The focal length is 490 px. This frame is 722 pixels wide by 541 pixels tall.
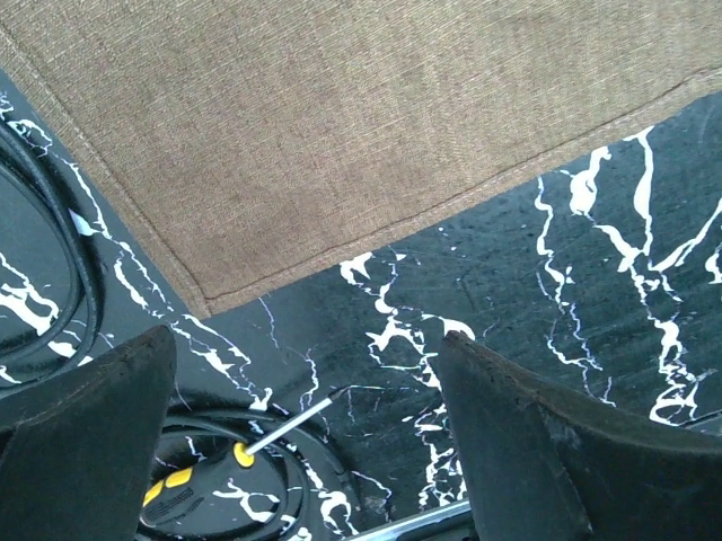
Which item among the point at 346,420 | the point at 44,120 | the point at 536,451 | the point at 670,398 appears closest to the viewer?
the point at 536,451

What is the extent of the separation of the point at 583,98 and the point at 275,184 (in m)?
0.129

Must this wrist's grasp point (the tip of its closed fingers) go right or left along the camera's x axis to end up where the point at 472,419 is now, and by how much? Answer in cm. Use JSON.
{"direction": "right", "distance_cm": 4.4}

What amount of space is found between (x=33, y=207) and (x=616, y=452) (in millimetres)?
219

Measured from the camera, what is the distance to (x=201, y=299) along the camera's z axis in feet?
0.744

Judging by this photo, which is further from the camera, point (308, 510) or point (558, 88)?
point (308, 510)

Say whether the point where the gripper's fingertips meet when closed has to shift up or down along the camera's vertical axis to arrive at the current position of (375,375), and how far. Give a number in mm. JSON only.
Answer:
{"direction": "down", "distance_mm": 38}

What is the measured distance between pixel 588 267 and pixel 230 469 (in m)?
0.212

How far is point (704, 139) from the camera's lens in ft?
0.723

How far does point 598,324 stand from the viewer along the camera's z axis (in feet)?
0.876

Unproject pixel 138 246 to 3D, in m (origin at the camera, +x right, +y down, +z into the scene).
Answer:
(-0.100, -0.011, 0.210)

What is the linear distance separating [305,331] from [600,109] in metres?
0.162

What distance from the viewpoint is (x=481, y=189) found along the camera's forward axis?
0.217 meters

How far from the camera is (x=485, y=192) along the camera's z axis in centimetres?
21.8

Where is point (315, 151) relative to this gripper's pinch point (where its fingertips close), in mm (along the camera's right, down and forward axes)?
(-2, -68, 52)

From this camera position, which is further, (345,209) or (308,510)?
(308,510)

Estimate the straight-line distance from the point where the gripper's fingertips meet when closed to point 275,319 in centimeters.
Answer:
9.5

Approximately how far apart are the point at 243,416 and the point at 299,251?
104 mm

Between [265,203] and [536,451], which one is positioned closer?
[536,451]

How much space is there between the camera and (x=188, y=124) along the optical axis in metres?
0.187

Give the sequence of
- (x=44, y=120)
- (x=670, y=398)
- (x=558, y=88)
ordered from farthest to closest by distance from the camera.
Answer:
(x=670, y=398) > (x=558, y=88) > (x=44, y=120)

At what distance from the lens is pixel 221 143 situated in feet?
0.631

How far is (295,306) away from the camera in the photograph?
0.237 metres

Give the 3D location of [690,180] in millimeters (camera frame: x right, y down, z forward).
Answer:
(145, -40, 230)

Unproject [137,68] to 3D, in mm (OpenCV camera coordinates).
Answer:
(-83, -75, 174)

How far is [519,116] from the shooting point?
205 mm

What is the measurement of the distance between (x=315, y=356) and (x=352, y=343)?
0.021m
